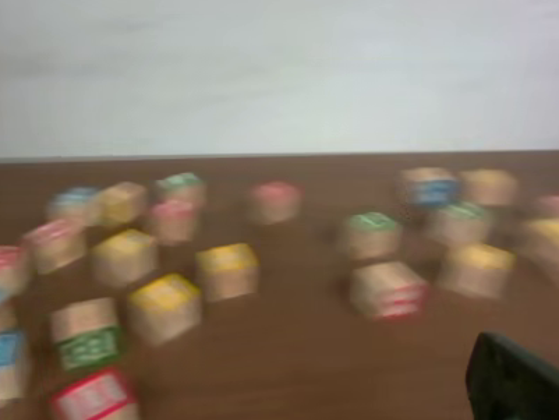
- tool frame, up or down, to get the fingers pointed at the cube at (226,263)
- Down
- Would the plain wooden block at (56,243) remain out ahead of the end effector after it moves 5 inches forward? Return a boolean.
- True
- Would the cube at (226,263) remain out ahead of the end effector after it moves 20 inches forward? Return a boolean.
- False
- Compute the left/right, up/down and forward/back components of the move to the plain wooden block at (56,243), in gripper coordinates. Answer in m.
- Left 0.140 meters, down 0.130 meters, forward 0.272 meters
